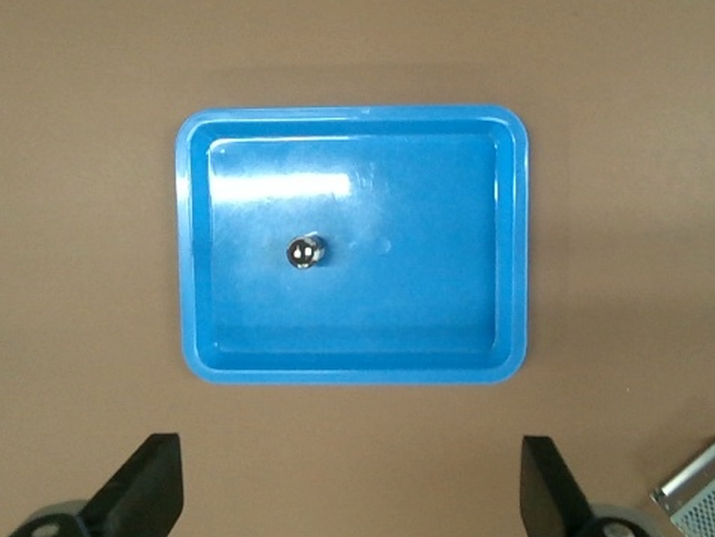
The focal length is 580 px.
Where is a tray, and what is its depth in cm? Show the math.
Location: (353, 121)
Edges: (179, 245), (528, 245)
Size in the image = 528 - 179 = 349 px
Physical size ≈ 33.6 cm
Depth = focal length · physical size / size in the image = 580 · 33.6 / 349 = 55.8 cm
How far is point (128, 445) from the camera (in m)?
0.598
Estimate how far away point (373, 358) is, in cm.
58.1
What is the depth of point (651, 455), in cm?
59.1
